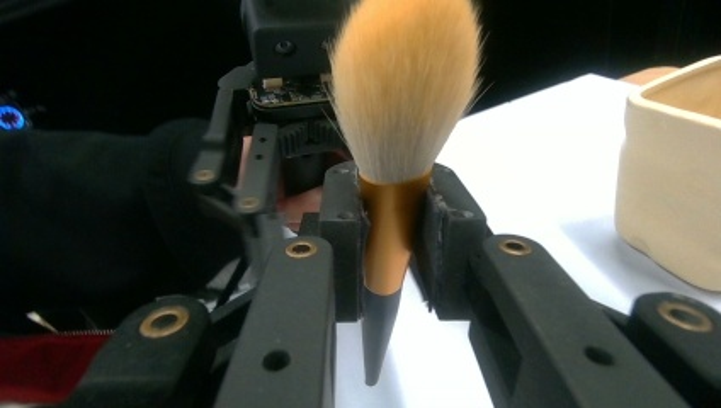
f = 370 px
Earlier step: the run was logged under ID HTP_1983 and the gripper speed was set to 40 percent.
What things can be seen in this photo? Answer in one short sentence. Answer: A makeup brush, black gripper jaws, a cream-coloured container and a white surface are in view.
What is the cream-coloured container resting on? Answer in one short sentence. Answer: The cream-coloured container is on the white surface.
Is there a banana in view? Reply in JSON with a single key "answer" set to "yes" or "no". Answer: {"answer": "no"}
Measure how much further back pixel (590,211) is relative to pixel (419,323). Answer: about 4.0 cm
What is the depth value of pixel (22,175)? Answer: about 26.4 cm
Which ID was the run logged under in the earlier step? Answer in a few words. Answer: HTP_1983
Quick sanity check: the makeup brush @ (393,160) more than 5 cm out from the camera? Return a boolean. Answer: true
